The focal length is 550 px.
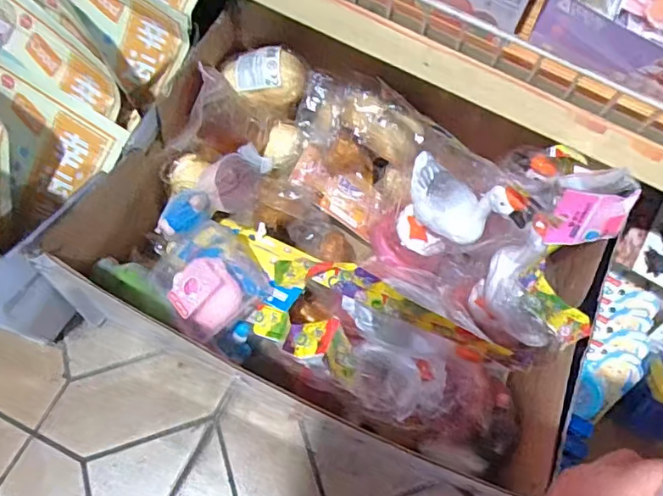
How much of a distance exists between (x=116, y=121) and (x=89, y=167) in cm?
4.6

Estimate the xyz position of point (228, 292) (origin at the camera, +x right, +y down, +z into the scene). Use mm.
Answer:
(-90, 39, 475)

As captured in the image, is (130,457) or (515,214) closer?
(515,214)

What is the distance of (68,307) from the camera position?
1.726 ft

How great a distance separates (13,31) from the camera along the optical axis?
463mm

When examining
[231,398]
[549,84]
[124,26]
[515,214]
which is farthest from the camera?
[231,398]

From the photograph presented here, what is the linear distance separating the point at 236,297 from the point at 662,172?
13.95 inches

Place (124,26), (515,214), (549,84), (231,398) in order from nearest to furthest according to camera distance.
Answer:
(549,84)
(515,214)
(124,26)
(231,398)

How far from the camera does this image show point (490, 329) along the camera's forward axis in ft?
1.742

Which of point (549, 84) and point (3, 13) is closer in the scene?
point (549, 84)

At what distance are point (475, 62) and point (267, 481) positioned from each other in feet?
1.387

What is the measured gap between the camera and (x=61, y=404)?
54.1 cm

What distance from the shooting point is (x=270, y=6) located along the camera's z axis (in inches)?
17.79

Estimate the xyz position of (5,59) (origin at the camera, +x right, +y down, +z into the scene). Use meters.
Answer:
(-0.274, -0.158, 0.465)

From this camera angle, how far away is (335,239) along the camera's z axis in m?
0.560

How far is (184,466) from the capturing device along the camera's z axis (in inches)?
20.94

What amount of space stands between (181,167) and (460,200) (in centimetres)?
27.4

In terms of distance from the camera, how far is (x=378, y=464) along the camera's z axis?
0.539m

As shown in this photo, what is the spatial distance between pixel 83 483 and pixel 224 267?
0.823 feet

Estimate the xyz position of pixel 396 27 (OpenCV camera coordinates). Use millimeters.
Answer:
(51, -174, 433)

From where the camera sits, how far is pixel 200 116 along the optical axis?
49.4cm

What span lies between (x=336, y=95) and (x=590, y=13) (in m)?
0.246
